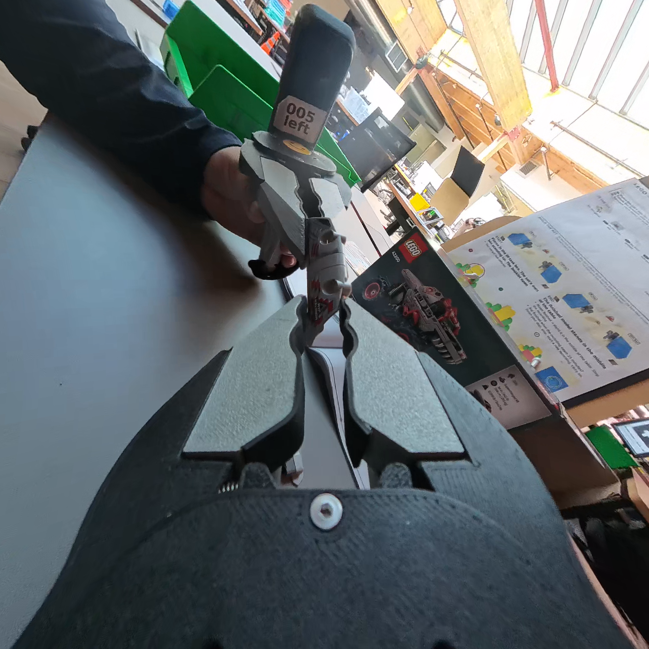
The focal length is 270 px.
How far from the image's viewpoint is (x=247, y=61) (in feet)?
1.489

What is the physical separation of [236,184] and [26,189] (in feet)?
0.465

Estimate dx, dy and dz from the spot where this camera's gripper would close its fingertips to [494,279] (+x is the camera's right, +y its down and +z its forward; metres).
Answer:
(0.283, -0.060, 0.299)

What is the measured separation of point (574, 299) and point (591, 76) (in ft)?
25.562

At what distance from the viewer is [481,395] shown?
0.981ft

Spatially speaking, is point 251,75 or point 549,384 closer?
point 549,384

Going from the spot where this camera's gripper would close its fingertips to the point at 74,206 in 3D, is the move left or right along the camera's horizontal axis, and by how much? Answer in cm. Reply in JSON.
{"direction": "left", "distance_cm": 18.6}

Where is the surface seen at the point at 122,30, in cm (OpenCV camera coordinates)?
(-17.8, -25.9, 24.0)

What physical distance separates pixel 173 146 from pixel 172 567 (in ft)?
1.014

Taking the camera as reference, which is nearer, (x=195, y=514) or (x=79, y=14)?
(x=195, y=514)

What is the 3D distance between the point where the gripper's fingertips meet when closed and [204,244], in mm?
185

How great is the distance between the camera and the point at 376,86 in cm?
490.5

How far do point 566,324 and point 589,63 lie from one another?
784.9cm

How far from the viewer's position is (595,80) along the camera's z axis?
4.931m

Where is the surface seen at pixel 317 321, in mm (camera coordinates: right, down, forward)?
(-4, -1, 140)

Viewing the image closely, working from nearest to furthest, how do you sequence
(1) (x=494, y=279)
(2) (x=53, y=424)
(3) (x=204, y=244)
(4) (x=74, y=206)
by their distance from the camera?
(2) (x=53, y=424) → (4) (x=74, y=206) → (3) (x=204, y=244) → (1) (x=494, y=279)

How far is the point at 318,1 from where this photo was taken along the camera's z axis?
4.803m

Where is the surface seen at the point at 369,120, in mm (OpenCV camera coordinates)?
(278, -1265, 1692)

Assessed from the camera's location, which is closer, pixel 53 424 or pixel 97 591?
pixel 97 591

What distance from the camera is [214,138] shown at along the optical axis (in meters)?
0.255

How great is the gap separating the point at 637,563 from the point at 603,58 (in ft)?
24.605

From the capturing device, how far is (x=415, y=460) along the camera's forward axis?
63 mm

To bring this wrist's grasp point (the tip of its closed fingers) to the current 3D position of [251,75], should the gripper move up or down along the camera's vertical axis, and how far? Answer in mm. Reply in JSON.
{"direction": "up", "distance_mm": 419}

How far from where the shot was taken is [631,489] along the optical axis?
1.194m

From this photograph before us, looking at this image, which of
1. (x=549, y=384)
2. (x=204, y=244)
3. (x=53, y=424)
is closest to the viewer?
(x=53, y=424)

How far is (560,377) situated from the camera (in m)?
0.380

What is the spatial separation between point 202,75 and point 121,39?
269mm
